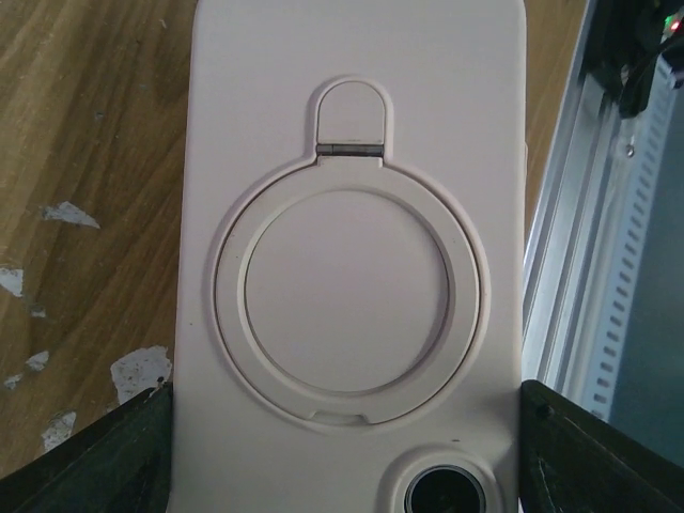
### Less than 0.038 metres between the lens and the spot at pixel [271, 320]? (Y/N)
N

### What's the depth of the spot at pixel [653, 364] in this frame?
It's roughly 0.32 metres from the lens.

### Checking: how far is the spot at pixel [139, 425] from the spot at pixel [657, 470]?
About 0.08 metres, straight-line.

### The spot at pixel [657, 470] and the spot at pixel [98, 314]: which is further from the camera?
The spot at pixel [98, 314] is the more distant one.

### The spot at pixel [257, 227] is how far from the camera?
Roughly 0.09 metres.

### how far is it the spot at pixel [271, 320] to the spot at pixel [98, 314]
Straight line: 0.08 metres.

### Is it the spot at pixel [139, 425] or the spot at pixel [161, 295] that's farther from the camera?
The spot at pixel [161, 295], by depth.

